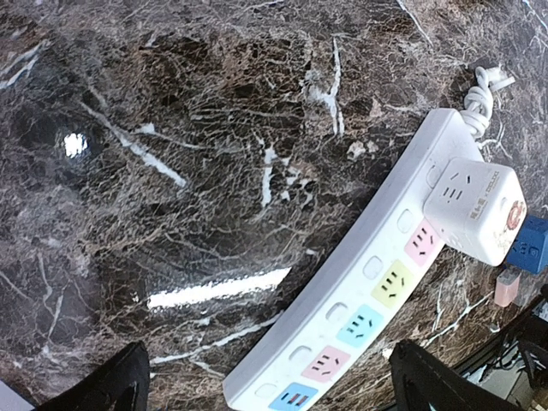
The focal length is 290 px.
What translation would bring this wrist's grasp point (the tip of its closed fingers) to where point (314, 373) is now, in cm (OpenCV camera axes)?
(3.6, 8.0, 11.5)

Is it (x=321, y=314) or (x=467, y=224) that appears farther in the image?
(x=321, y=314)

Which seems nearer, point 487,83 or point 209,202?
point 209,202

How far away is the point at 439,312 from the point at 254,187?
0.272 meters

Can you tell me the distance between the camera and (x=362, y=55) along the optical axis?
0.191 meters

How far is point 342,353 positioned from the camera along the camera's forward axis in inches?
8.32

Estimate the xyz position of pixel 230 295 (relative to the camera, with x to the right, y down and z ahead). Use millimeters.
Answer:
(-26, 64, 204)

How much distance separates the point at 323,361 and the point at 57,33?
0.984 feet

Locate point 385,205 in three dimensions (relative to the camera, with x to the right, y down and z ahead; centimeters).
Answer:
(8.5, -0.1, 19.9)

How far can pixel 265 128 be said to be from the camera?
7.24 inches

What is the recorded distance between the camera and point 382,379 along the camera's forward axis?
0.288 meters

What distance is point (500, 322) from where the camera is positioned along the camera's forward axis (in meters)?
0.372

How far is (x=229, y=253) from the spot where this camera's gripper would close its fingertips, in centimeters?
11.0

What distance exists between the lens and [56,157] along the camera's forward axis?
148 millimetres

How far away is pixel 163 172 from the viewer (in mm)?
172

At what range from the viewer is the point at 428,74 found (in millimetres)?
213

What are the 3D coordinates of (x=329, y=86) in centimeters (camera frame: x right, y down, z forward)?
(4.3, -8.3, 19.0)

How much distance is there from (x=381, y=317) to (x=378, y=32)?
0.226m

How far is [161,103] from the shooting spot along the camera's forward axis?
0.530 ft

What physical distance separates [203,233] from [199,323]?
0.071 metres

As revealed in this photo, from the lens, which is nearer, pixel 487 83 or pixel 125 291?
pixel 125 291

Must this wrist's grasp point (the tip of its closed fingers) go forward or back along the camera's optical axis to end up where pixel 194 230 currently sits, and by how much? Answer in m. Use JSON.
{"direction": "forward", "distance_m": 0.093}

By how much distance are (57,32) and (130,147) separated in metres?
0.095

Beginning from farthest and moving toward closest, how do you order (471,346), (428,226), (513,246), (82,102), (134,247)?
(471,346) → (513,246) → (428,226) → (134,247) → (82,102)

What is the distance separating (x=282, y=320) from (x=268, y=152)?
123 mm

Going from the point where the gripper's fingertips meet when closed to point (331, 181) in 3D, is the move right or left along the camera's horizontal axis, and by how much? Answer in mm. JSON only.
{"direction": "right", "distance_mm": 44}

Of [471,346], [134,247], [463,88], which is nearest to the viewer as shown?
[134,247]
